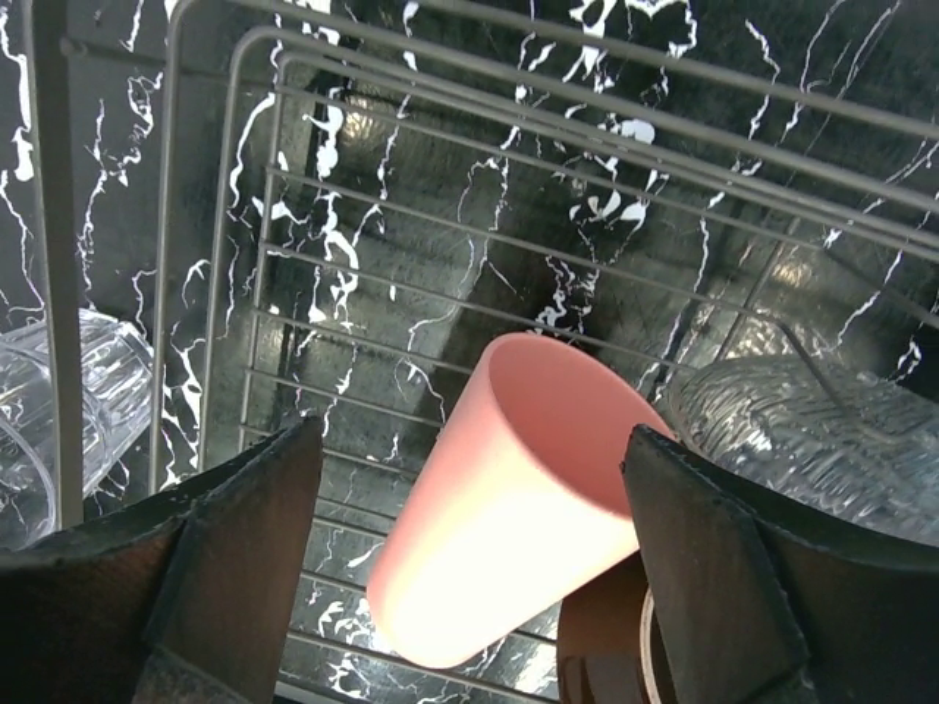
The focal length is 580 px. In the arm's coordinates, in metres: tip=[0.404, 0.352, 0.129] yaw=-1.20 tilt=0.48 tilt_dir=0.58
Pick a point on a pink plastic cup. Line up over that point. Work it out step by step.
Pink plastic cup: pixel (517, 514)
Spot straight below the gripper: (482, 376)
Error right in the image: about 0.013 m
Error up in the image: about -0.035 m
Image right, in the arm's axes = (cos(yaw), sin(yaw)) = (cos(-1.20), sin(-1.20)) = (0.362, -0.932)
Image up, in the arm's axes = (-sin(yaw), cos(yaw)) = (0.932, 0.362)
Move = error right * image right + error up * image up = 0.013 * (0.362, -0.932) + (-0.035) * (0.932, 0.362) = (-0.028, -0.025) m
Target = tip + move = (0.404, 0.352) + (-0.028, -0.025) = (0.376, 0.327) m
Distance to move = sqrt((-0.028)^2 + (-0.025)^2) = 0.038 m
Lined up to begin with (within 0.02 m)? 0.038 >= 0.02, so no
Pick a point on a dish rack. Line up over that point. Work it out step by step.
Dish rack: pixel (575, 125)
Spot straight below the gripper: (482, 376)
Error right in the image: about 0.029 m
Error up in the image: about 0.072 m
Image right, in the arm's axes = (cos(yaw), sin(yaw)) = (cos(-1.20), sin(-1.20)) = (0.362, -0.932)
Image up, in the arm's axes = (-sin(yaw), cos(yaw)) = (0.932, 0.362)
Move = error right * image right + error up * image up = 0.029 * (0.362, -0.932) + 0.072 * (0.932, 0.362) = (0.078, -0.001) m
Target = tip + move = (0.404, 0.352) + (0.078, -0.001) = (0.482, 0.351) m
Distance to move = sqrt(0.078^2 + (-0.001)^2) = 0.078 m
Lined up to begin with (within 0.02 m)? 0.078 >= 0.02, so no
